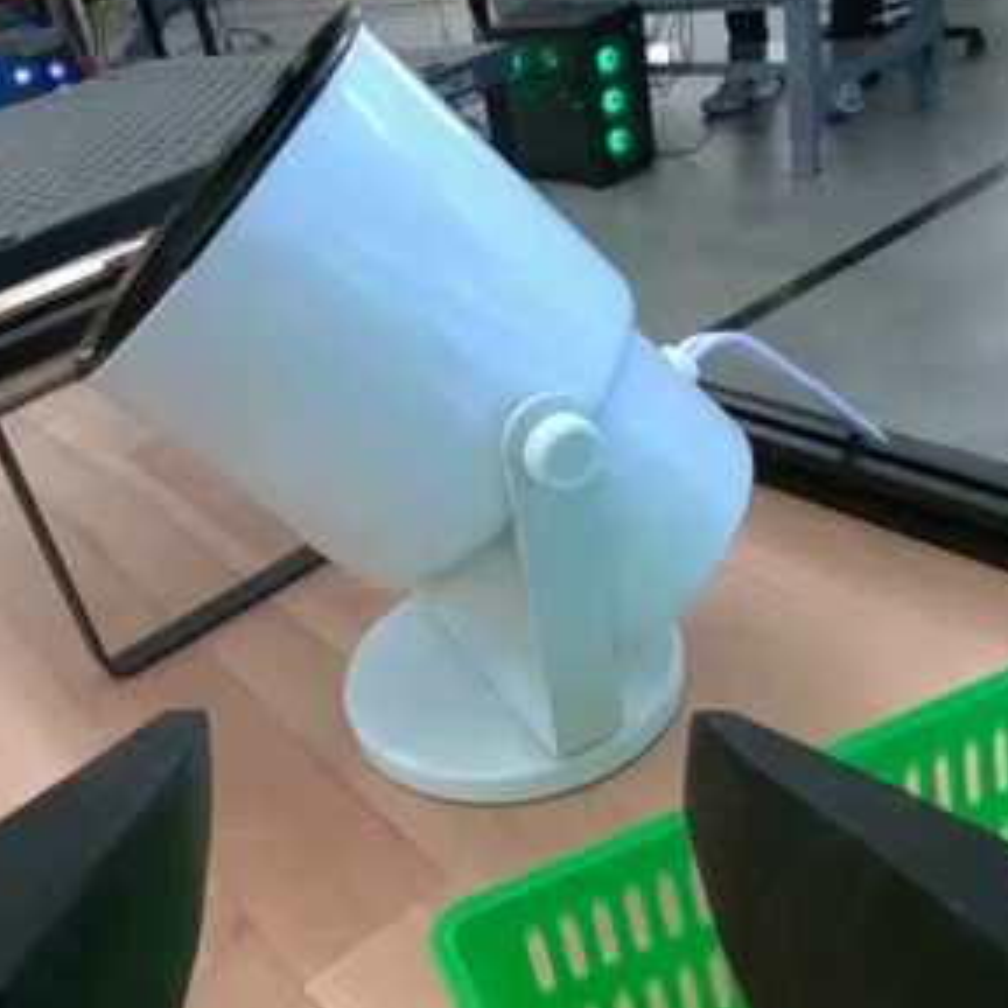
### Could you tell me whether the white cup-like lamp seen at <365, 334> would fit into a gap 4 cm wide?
No

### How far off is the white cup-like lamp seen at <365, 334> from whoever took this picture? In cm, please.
About 23.5 cm

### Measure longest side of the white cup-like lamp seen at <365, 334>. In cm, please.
About 19.6 cm

